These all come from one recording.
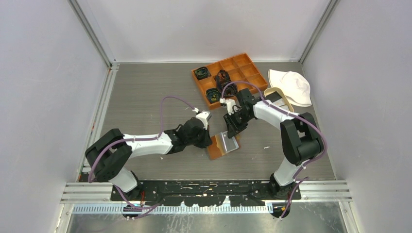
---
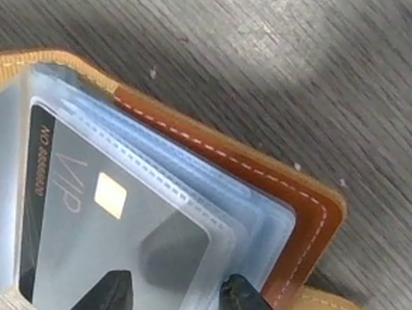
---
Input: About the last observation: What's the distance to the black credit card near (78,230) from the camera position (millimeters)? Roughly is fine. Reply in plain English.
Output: Roughly 154 mm.
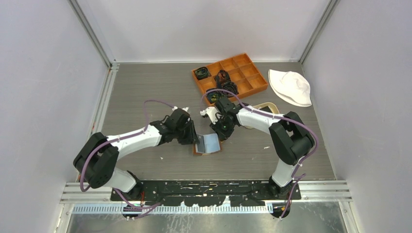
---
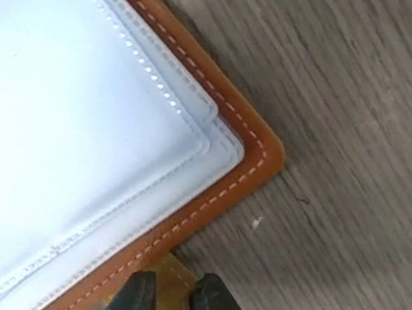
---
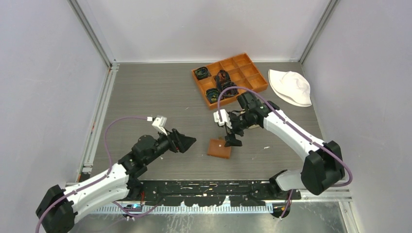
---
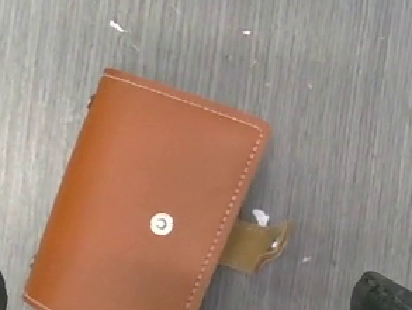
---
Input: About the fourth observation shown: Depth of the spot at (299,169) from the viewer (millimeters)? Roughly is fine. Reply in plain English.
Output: About 139 mm.
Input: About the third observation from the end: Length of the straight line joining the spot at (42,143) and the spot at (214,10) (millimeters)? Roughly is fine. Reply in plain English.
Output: The distance is about 46 mm.
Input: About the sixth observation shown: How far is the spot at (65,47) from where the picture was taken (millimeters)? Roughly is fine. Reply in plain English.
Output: About 271 mm.
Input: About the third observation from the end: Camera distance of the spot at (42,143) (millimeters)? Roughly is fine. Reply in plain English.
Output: Looks like 133 mm.
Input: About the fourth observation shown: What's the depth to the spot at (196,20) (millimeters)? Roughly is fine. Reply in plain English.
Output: Its depth is about 129 mm.
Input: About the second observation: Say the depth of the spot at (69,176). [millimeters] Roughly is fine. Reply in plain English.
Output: The camera is 147 mm from the spot at (69,176).
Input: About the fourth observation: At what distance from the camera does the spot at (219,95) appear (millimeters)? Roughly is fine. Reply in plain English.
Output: About 130 mm.
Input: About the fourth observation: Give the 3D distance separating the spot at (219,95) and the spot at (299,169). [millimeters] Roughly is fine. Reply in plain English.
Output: About 26 mm apart.
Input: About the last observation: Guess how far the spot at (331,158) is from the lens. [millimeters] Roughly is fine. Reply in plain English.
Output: I'd estimate 275 mm.
